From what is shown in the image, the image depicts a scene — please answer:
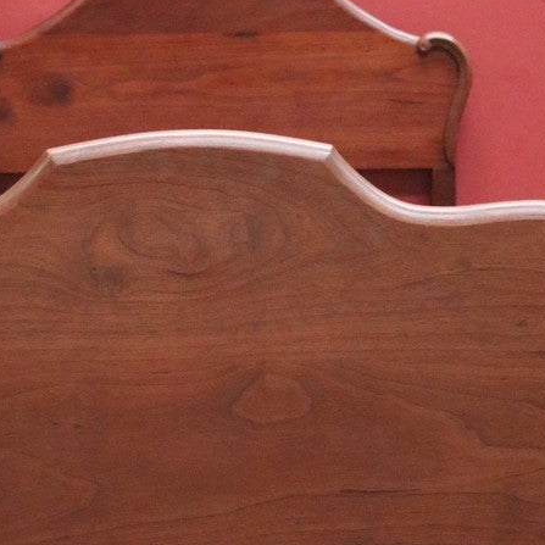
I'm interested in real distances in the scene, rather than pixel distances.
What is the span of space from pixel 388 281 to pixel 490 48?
1918mm

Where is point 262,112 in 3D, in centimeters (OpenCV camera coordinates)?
(-2, -35, 331)

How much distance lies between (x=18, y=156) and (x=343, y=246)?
1795mm

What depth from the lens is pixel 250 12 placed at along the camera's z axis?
3.29 meters

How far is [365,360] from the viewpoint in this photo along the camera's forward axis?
165cm

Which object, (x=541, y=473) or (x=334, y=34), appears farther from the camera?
(x=334, y=34)

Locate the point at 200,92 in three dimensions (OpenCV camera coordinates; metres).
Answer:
(-0.16, -0.40, 3.30)

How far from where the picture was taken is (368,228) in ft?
5.36

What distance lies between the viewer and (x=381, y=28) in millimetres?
3319

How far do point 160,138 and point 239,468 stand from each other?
0.37 m

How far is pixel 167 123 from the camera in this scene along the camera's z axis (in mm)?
3312

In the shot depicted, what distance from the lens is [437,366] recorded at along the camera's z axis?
1.66 m

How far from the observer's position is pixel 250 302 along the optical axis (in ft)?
5.38

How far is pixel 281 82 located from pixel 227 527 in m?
1.78

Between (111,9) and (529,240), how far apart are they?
184 cm

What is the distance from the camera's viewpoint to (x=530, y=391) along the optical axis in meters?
1.67

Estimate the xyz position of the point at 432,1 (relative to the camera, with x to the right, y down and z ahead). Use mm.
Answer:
(361, -613, 3436)

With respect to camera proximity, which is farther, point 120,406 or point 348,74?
point 348,74

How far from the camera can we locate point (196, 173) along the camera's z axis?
1611 millimetres

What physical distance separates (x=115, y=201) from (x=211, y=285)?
0.14 m

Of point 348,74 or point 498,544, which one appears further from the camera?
point 348,74
